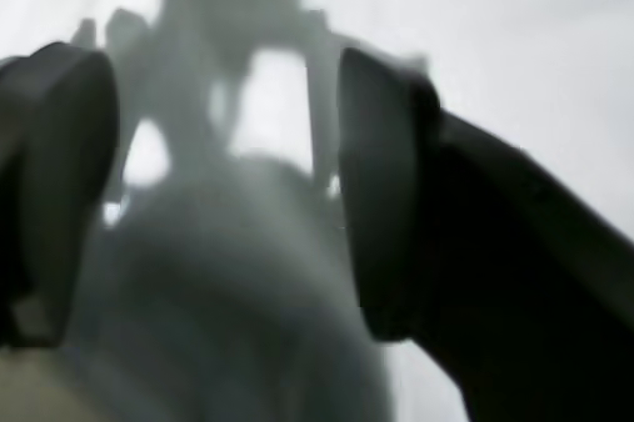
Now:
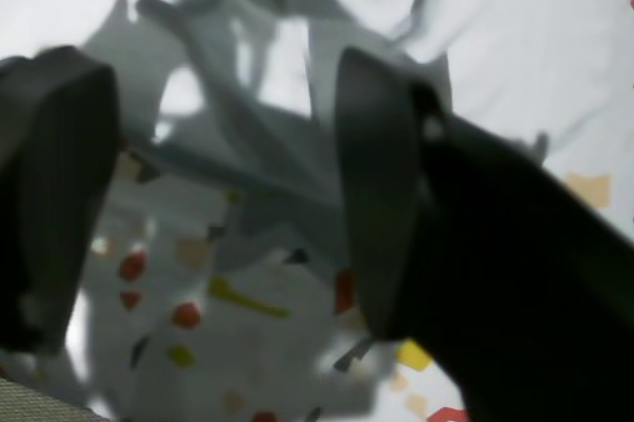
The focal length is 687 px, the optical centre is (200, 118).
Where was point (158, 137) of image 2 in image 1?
hidden
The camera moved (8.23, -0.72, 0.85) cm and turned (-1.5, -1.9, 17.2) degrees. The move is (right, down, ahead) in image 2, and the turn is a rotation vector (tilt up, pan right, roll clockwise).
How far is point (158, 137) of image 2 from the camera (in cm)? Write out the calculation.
Same point in image 1: hidden, so can't triangulate
Depth by eye ≈ 22.9 cm
